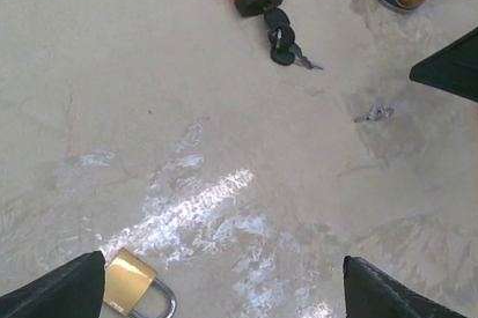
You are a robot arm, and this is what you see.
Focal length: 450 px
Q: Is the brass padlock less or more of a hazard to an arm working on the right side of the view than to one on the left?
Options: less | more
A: less
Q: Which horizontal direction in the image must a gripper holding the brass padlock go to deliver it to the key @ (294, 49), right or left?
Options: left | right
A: right
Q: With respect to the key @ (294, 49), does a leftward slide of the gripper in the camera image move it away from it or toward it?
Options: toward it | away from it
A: away from it
